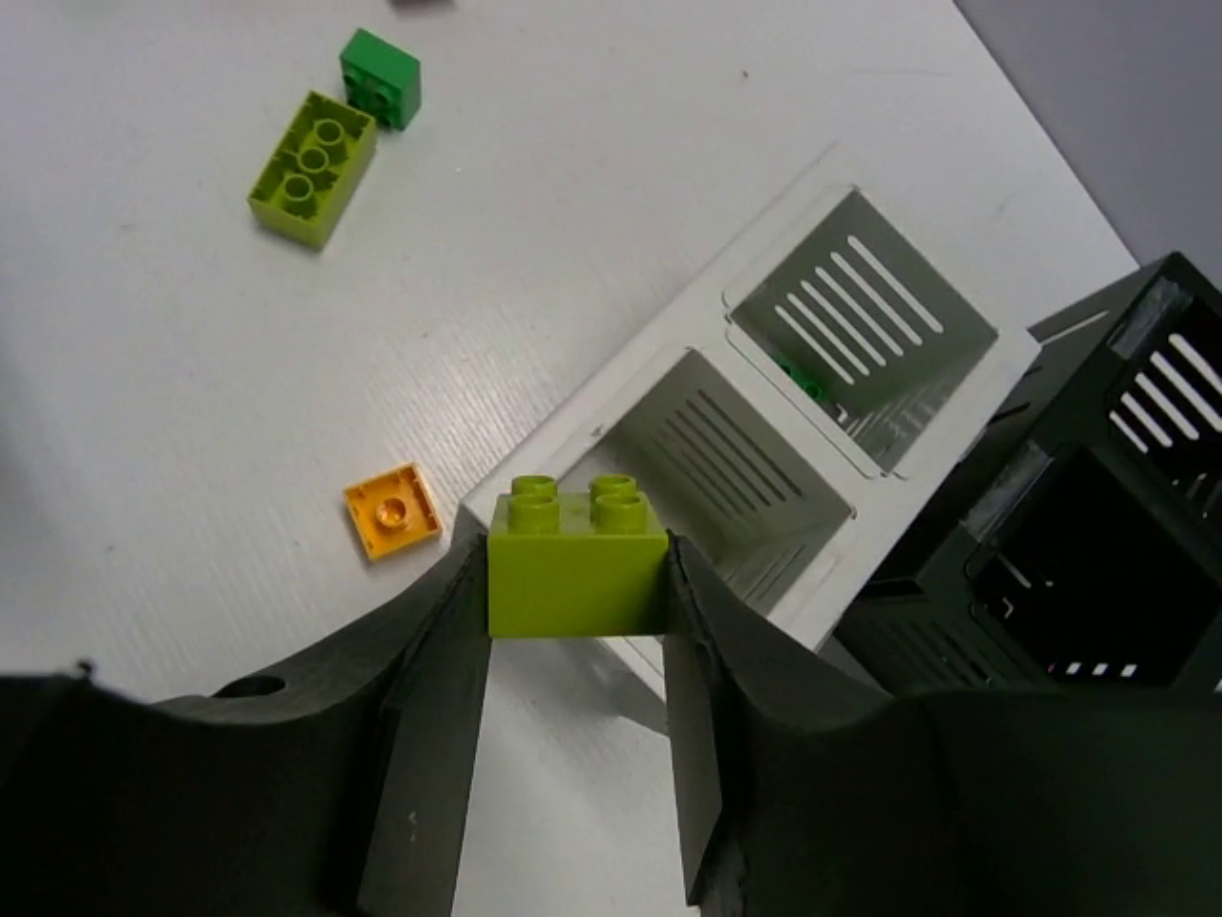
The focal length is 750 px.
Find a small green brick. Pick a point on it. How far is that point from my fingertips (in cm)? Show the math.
Where the fingertips would meet: at (579, 552), depth ≈ 14.9 cm
Small green brick: at (379, 71), depth ≈ 34.2 cm
Ahead = object depth - fingertip depth = 34.2 - 14.9 = 19.3 cm
Right of the fingertips ≈ -10.1 cm
Down from the fingertips ≈ -20.0 cm
Total distance = sqrt(ahead^2 + right^2 + down^2) = sqrt(19.3^2 + (-10.1)^2 + (-20.0)^2) = 29.6 cm
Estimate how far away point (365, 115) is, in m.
0.345
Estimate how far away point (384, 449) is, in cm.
33.8
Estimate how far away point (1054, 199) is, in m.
0.460
